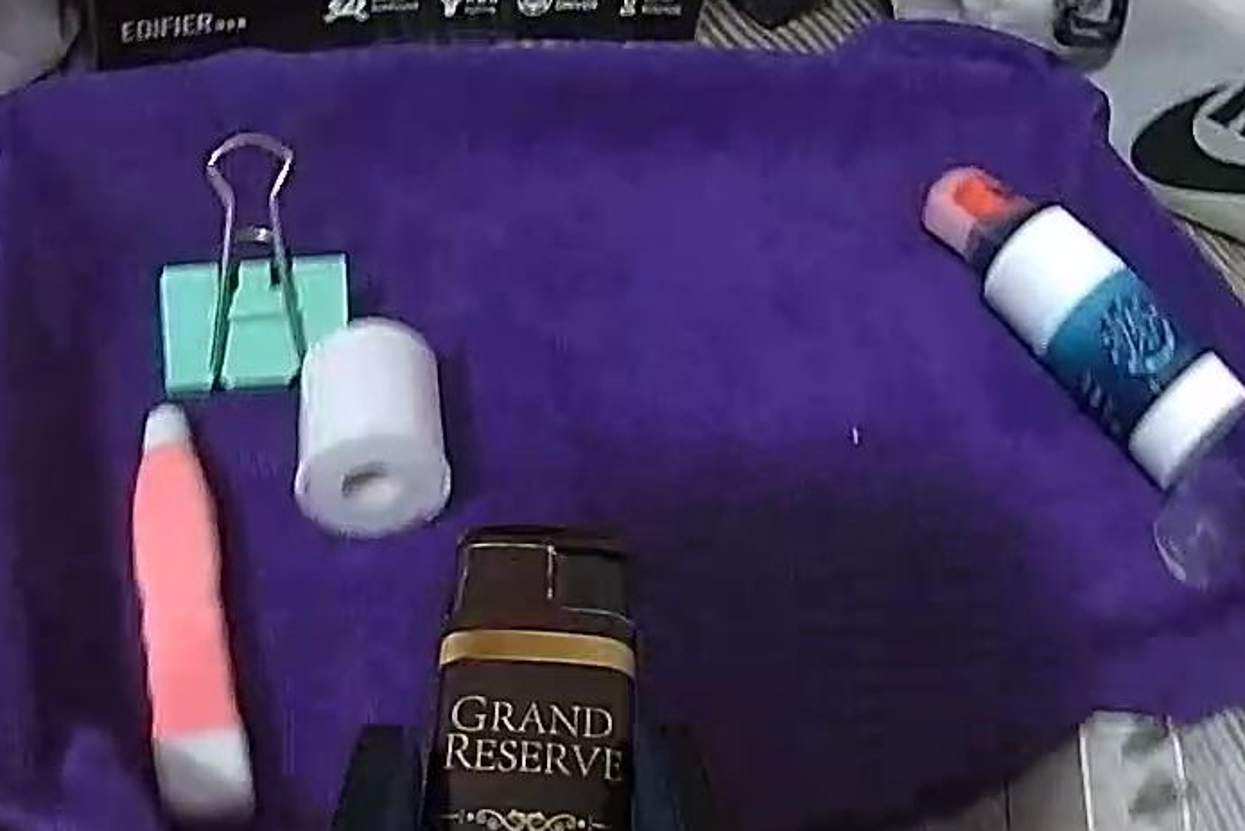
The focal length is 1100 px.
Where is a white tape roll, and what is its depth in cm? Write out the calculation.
Location: (374, 422)
Edges: (372, 318), (372, 539)
Apparent size = 539 - 318 = 221 px
Real size ≈ 4.4 cm
Distance = focal length * real size / apparent size = 1100 * 4.4 / 221 = 21.9 cm
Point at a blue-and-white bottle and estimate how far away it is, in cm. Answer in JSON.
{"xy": [1107, 336], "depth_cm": 25.6}
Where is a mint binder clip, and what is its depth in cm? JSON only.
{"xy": [248, 297], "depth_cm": 23.3}
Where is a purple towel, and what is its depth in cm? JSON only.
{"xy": [720, 306], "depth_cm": 27.8}
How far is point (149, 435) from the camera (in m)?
0.21
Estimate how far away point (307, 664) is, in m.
0.20
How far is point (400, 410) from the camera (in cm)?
20.8
